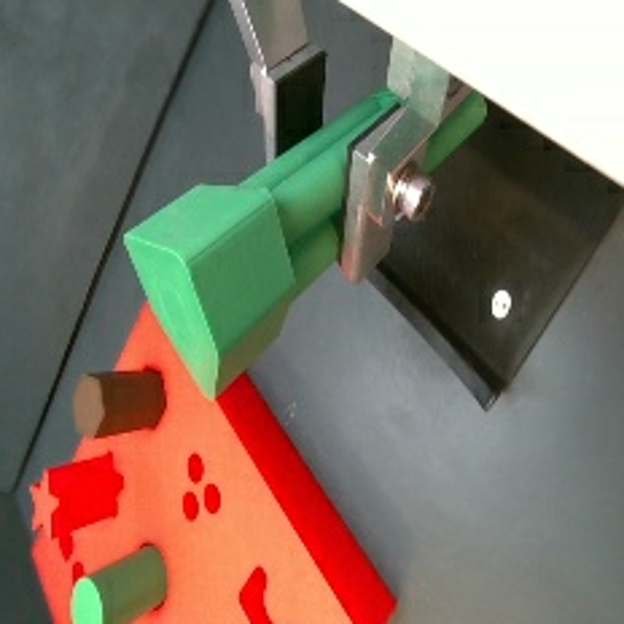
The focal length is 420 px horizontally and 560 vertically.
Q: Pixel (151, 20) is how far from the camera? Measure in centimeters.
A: About 35.1cm.
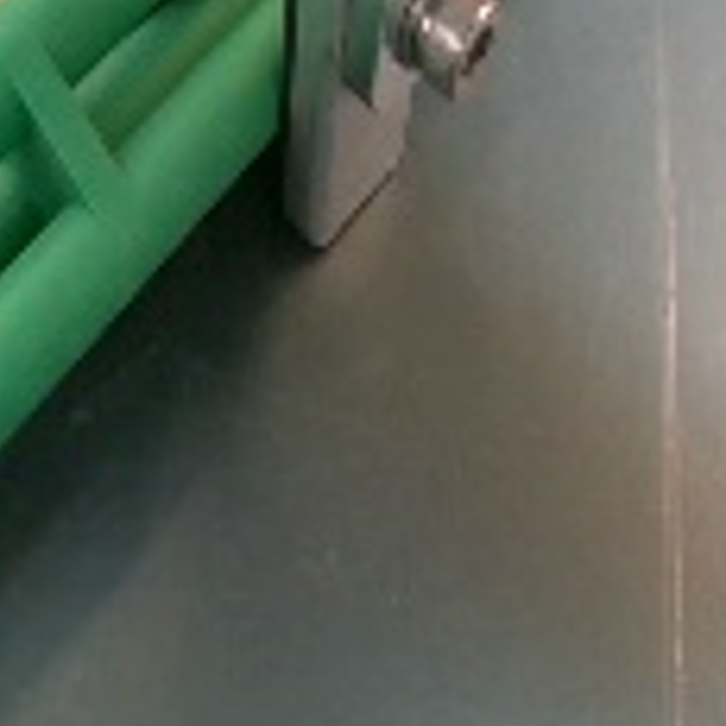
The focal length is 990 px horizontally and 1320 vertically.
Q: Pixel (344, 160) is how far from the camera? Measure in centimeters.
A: About 13.6cm.
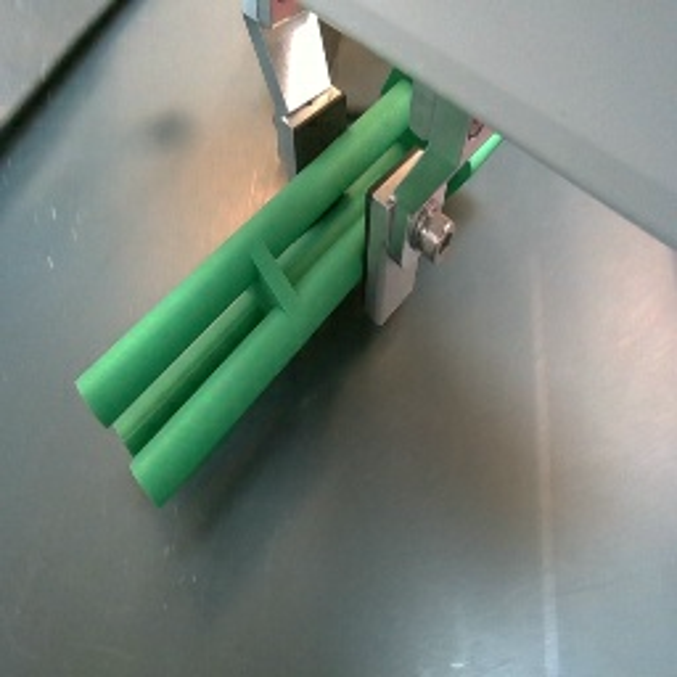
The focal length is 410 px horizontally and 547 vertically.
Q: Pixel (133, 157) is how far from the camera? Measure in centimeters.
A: About 20.0cm.
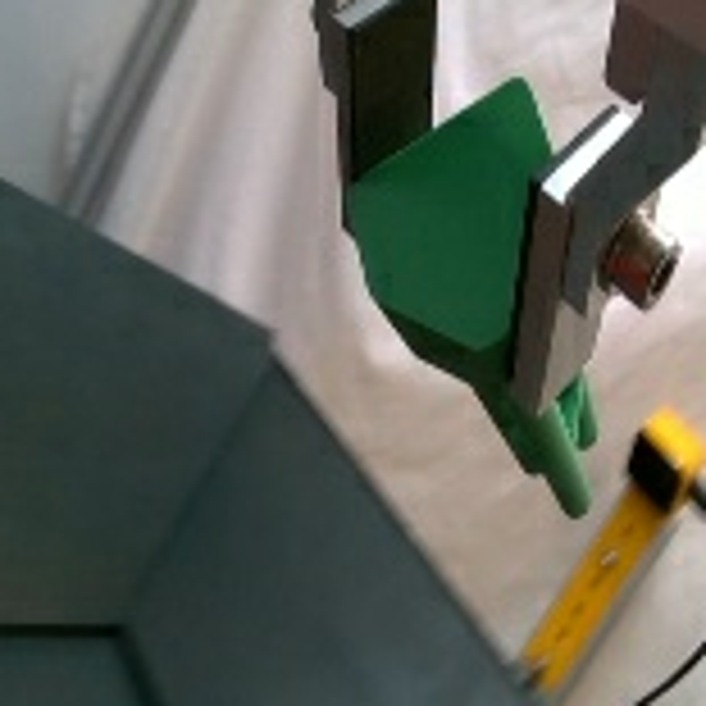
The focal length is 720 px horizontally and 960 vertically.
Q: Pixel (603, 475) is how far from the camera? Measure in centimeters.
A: About 55.9cm.
